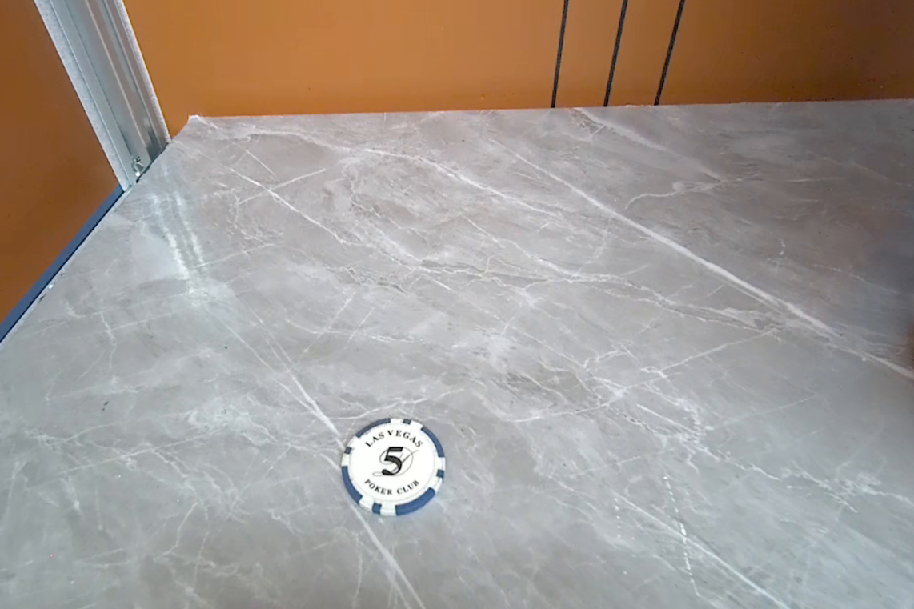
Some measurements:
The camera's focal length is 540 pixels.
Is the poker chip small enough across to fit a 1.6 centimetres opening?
No.

